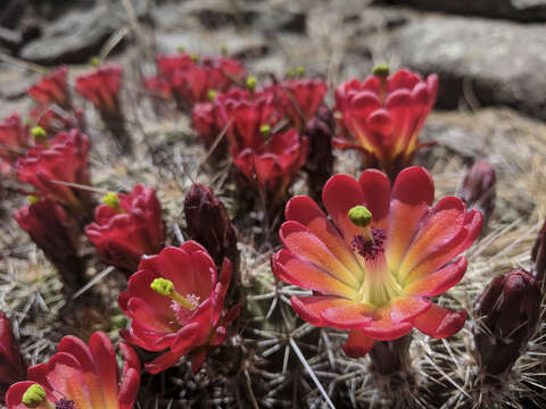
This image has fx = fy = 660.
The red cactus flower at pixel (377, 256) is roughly 5.0 cm across.
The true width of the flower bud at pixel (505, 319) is 1.5 cm.
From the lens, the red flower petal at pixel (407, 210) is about 17.1 cm away.
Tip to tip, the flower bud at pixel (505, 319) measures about 2.7 cm.
